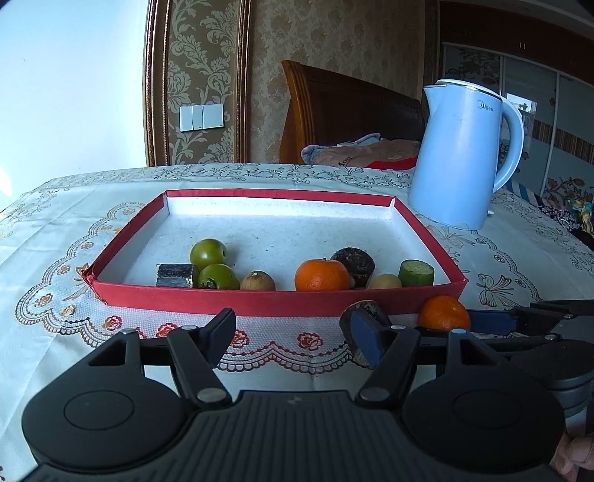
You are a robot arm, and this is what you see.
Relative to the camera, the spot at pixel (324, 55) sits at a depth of 1.227 meters.
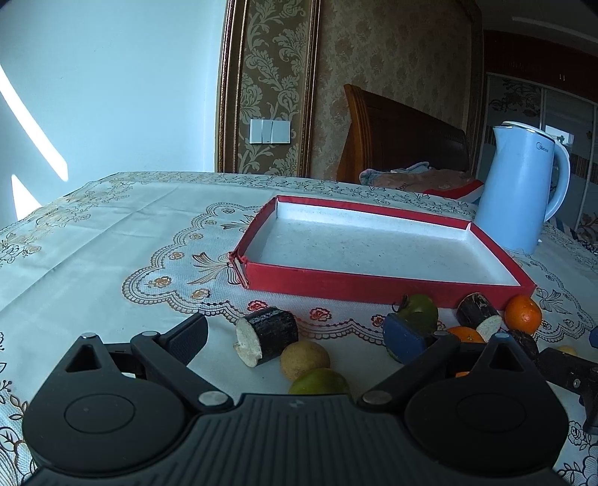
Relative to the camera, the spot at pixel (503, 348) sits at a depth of 0.077 meters.
